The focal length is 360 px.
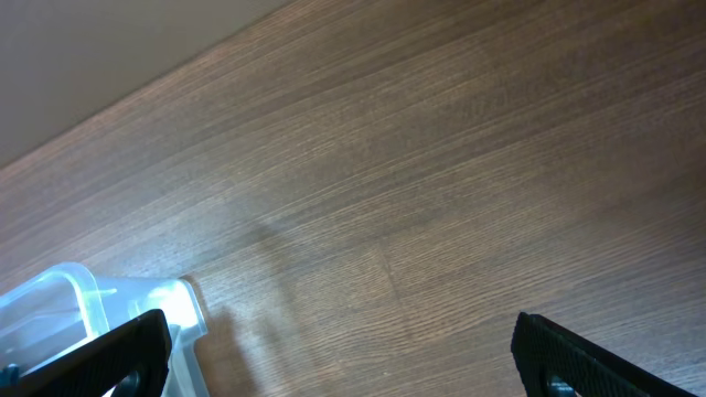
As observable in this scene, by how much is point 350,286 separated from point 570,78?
28.5 cm

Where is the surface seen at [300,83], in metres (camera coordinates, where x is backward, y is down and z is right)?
(-0.389, -0.124, -0.053)

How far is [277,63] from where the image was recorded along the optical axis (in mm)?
398

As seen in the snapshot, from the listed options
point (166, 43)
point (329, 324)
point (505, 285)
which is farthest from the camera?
point (166, 43)

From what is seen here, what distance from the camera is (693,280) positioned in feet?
0.948

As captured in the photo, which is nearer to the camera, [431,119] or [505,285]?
[505,285]

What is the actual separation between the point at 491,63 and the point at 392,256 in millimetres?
211

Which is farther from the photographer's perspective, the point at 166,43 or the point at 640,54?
the point at 166,43

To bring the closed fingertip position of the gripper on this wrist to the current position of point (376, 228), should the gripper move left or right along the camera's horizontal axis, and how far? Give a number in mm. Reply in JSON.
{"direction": "right", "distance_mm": 26}

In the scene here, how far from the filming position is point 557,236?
0.314 meters

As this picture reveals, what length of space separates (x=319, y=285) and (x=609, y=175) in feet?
0.927

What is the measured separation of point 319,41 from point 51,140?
368 mm

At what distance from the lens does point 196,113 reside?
41.2 centimetres

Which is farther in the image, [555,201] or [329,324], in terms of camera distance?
[329,324]

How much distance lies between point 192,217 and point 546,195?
1.182 feet

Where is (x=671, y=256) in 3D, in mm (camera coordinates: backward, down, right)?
(-294, 49, 267)

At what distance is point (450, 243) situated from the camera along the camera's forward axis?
33.3 centimetres

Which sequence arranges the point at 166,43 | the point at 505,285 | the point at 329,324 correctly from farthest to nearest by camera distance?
1. the point at 166,43
2. the point at 329,324
3. the point at 505,285

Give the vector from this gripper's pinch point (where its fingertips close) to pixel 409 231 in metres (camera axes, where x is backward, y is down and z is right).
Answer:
(-0.248, -0.002, 0.058)

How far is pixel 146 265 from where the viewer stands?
0.400 m

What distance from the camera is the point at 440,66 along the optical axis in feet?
1.174

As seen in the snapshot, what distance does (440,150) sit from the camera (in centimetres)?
34.7

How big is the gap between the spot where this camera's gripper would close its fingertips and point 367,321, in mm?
259

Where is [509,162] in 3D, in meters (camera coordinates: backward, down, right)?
(-0.332, -0.032, 0.148)

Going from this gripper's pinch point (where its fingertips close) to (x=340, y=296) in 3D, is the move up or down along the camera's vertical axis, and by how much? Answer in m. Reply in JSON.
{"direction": "down", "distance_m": 0.062}

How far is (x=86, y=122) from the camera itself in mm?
445

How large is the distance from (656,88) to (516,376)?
0.923 ft
